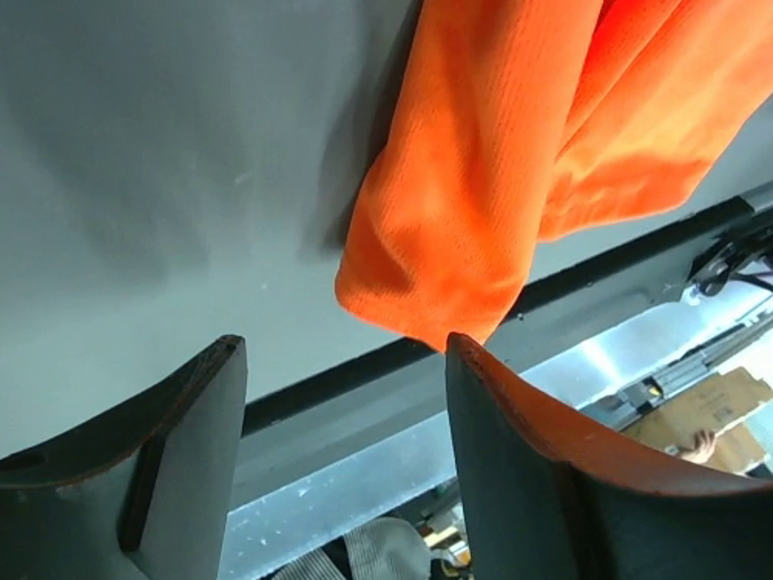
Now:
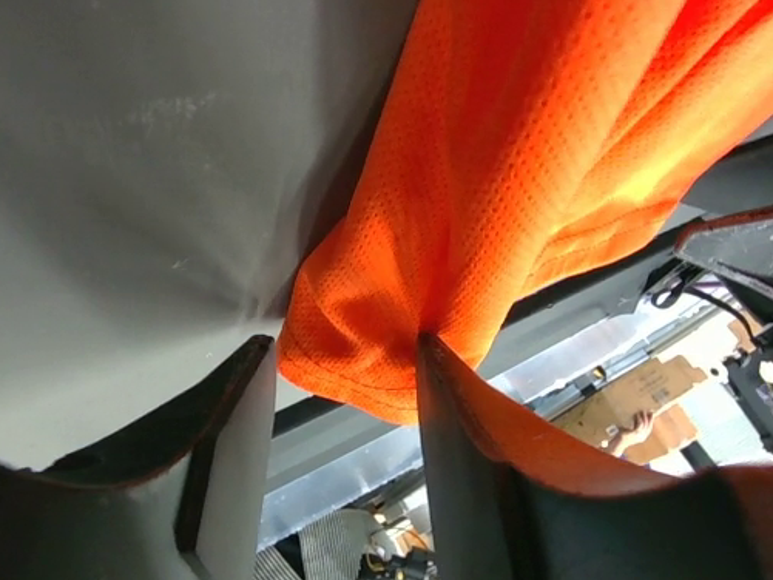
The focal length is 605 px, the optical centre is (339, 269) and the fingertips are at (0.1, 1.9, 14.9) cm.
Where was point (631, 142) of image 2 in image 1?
[645, 83]
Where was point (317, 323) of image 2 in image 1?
[374, 251]
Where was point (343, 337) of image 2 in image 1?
[397, 266]
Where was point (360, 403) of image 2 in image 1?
[420, 334]
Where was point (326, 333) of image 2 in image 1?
[383, 263]
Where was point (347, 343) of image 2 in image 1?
[402, 273]
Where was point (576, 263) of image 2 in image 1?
[603, 212]
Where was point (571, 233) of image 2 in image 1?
[598, 181]
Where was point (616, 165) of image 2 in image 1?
[631, 106]
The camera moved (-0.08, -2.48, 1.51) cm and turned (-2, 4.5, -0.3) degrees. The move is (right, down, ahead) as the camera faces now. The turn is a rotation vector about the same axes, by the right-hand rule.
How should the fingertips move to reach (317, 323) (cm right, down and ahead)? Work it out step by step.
Same point in image 1: (374, 251)
Lens distortion: small
Without the rotation = (374, 251) rotated by (2, -4.5, 0.3) degrees = (327, 230)
Disparity in y = 230 - 323 = -93 px
Pixels from centre = 230 - 269 = -39 px
Depth = (focal length * move down - pixels from centre * move ahead) / disparity = (605 * (-2.48) - (-39) * 1.51) / (-93) = (-1500.4 - (-58.89)) / (-93) = -1441.51 / (-93) = 15.5 cm
Right of the camera = (x - centre x) * depth / focal length = (317 - 339) * 15.5 / 605 = -0.6 cm
Down from the camera = (y - centre y) * depth / focal length = (323 - 269) * 15.5 / 605 = 1.4 cm
Offset = (right, down, depth) - fingertips = (-0.6, 1.4, 15.5) - (0.1, 1.9, 14.9) = (-0.7, -0.5, 0.6) cm
Between the fingers? maybe
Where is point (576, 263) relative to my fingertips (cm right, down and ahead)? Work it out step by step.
Same point in image 1: (603, 212)
Lens distortion: small
Without the rotation = (603, 212) rotated by (2, -4.5, 0.3) degrees = (549, 194)
Disparity in y = 194 - 263 = -69 px
Pixels from centre = 194 - 269 = -75 px
Depth = (focal length * move down - pixels from centre * move ahead) / disparity = (605 * (-2.48) - (-75) * 1.51) / (-69) = (-1500.4 - (-113.25)) / (-69) = -1387.15 / (-69) = 20.1 cm
Right of the camera = (x - centre x) * depth / focal length = (576 - 339) * 20.1 / 605 = 7.9 cm
Down from the camera = (y - centre y) * depth / focal length = (263 - 269) * 20.1 / 605 = -0.2 cm
Offset = (right, down, depth) - fingertips = (7.9, -0.2, 20.1) - (0.1, 1.9, 14.9) = (7.8, -2.1, 5.2) cm
Between the fingers? no
